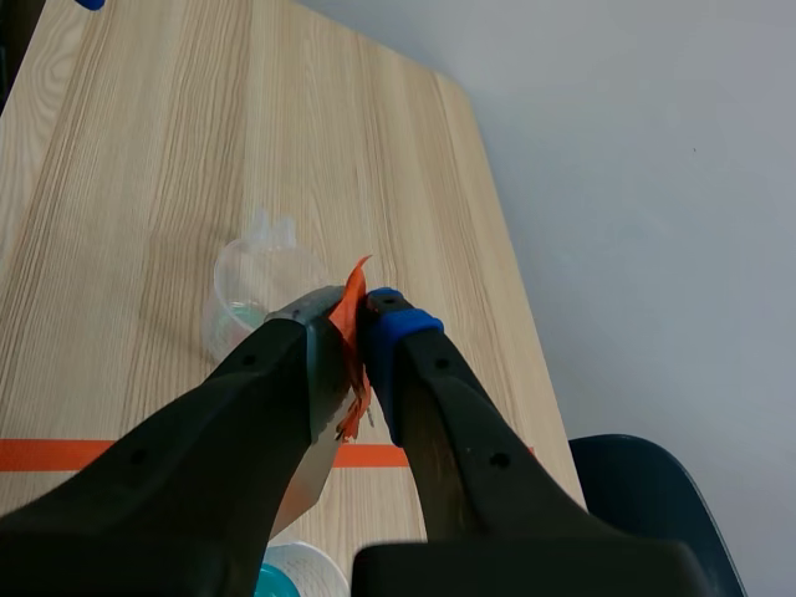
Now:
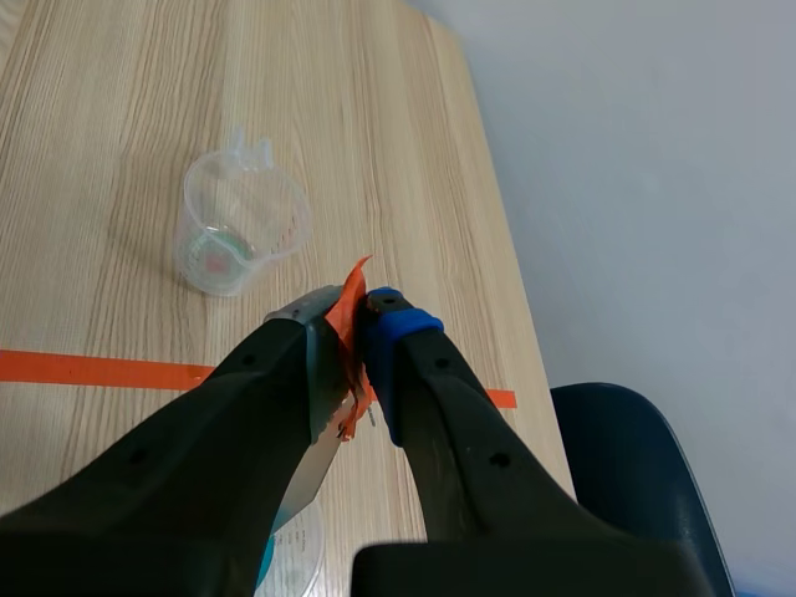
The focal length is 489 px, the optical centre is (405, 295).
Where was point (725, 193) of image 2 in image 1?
[734, 233]
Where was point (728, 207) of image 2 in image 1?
[738, 246]
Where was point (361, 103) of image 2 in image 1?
[374, 165]
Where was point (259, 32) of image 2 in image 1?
[276, 103]
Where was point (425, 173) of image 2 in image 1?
[439, 230]
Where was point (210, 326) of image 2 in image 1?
hidden
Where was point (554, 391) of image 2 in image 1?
[572, 442]
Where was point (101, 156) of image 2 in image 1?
[132, 238]
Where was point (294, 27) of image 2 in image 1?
[309, 95]
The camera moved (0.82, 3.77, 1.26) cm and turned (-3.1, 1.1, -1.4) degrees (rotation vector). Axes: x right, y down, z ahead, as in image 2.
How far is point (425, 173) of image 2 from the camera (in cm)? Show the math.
Same point in image 1: (439, 230)
Lens distortion: small
With the camera's turn undone = (439, 230) rotated by (3.1, -1.1, 1.4) degrees = (432, 204)
Parallax in y = 204 - 173 = 31 px
Pixels from centre = 204 - 295 = -91 px
Depth = (focal length * move down - pixels from centre * move ahead) / parallax = (489 * 3.77 - (-91) * 1.26) / 31 = (1843.53 - (-114.66)) / 31 = 1958.19 / 31 = 63.2 cm
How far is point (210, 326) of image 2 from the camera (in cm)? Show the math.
Same point in image 1: hidden, so can't triangulate
Depth by eye: about 38.9 cm
